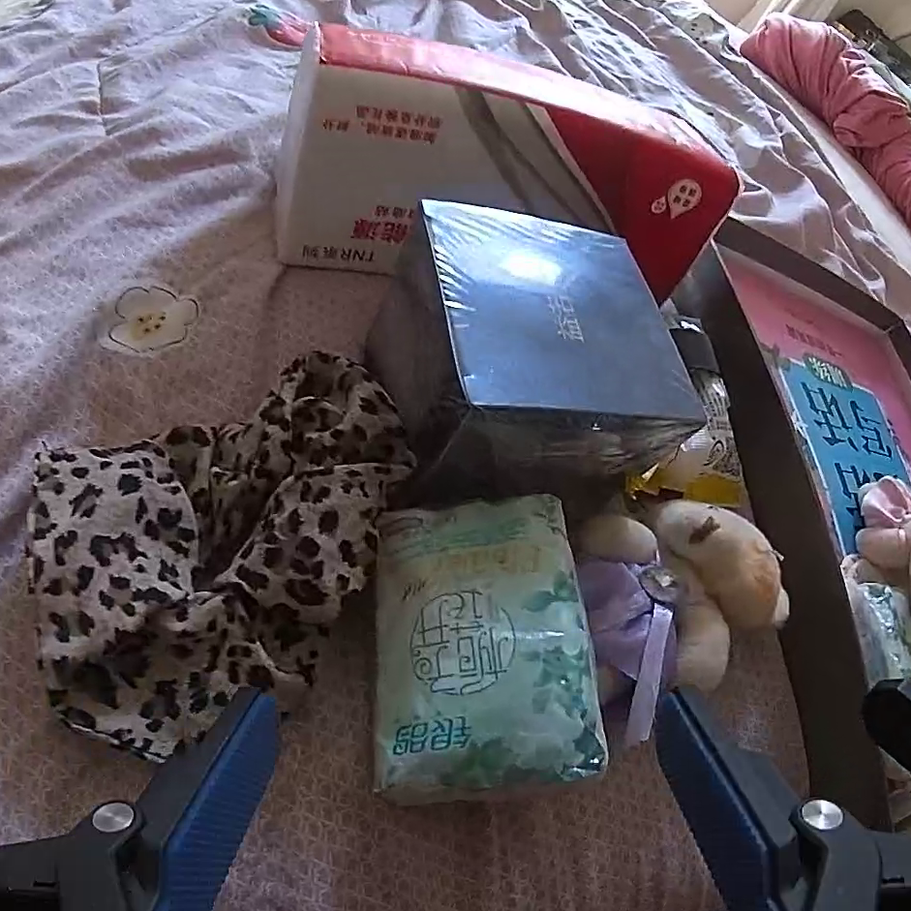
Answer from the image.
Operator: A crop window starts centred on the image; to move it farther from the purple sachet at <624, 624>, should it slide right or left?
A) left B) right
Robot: A)
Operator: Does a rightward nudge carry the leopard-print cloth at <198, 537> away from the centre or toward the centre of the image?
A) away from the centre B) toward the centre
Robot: B)
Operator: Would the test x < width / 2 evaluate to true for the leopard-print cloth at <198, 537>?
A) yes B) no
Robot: A)
